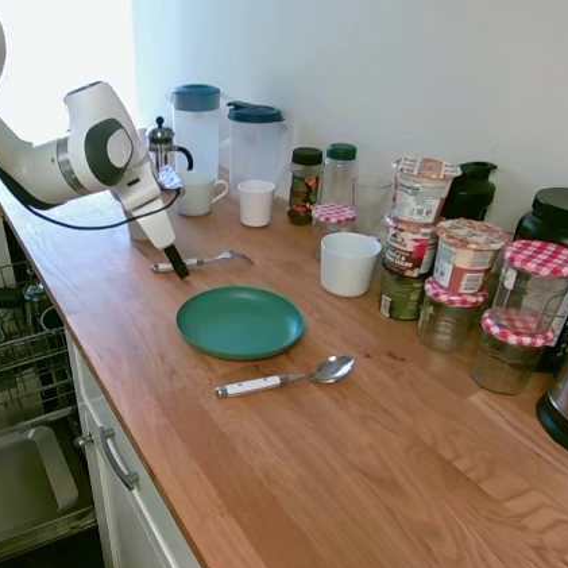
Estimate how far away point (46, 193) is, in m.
0.762
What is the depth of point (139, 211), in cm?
81.7
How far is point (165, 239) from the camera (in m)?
0.839
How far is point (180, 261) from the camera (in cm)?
92.1
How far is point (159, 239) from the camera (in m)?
0.837
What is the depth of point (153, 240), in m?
0.836
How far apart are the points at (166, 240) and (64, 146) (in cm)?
21.0
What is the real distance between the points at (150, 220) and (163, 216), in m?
0.022
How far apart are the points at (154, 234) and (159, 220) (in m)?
0.023
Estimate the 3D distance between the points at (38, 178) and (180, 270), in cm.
29.1
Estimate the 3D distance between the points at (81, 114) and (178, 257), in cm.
28.2
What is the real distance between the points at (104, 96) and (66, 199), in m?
0.158
